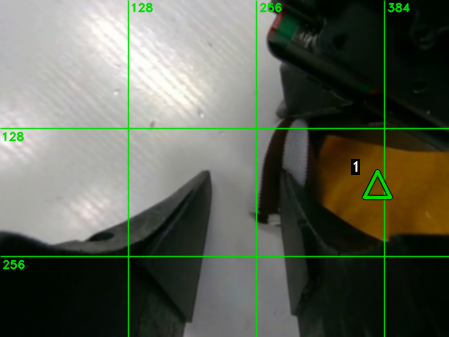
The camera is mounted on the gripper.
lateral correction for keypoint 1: right
